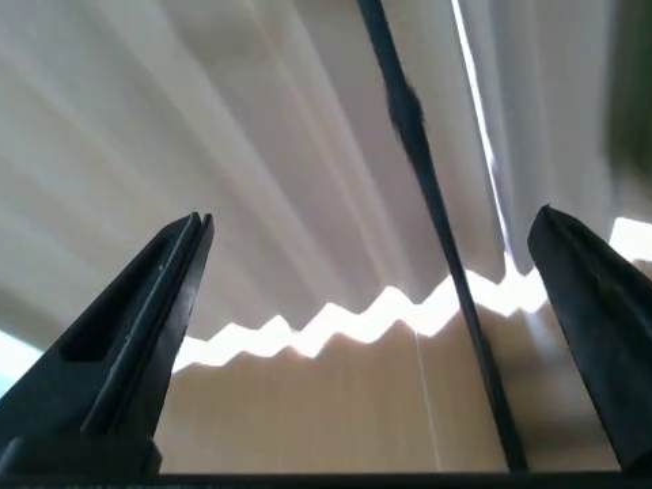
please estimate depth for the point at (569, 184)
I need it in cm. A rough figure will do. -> 80 cm
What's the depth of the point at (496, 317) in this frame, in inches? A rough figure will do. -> 42 in
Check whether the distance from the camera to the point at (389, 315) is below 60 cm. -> no
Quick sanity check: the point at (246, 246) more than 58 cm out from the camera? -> yes
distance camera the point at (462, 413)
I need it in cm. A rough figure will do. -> 97 cm
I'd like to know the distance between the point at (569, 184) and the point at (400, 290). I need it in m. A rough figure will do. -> 0.44 m
